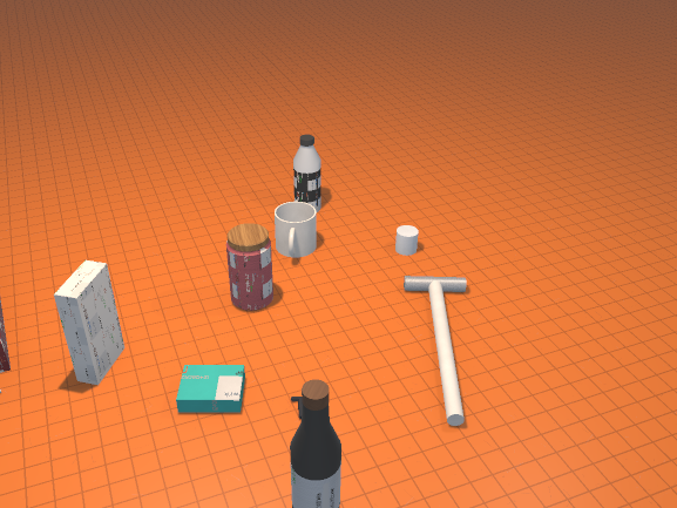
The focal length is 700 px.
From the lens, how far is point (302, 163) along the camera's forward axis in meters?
1.44

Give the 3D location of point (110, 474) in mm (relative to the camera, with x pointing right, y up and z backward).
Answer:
(-309, -300, -935)

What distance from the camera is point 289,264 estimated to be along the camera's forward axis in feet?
4.43

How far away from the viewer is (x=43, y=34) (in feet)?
8.32

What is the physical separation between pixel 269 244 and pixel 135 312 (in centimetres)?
27.1

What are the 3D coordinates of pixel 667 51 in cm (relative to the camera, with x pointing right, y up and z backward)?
(111.9, 69.2, -243.2)

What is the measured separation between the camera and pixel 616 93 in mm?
2107

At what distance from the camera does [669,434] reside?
101.6 centimetres

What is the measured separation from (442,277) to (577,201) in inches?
18.73

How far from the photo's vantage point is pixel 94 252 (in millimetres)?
1373

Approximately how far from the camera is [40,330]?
1.18 meters

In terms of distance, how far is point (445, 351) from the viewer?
1.12 m

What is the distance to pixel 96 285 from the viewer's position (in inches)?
40.42

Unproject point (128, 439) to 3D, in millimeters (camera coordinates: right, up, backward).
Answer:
(-301, -265, -986)
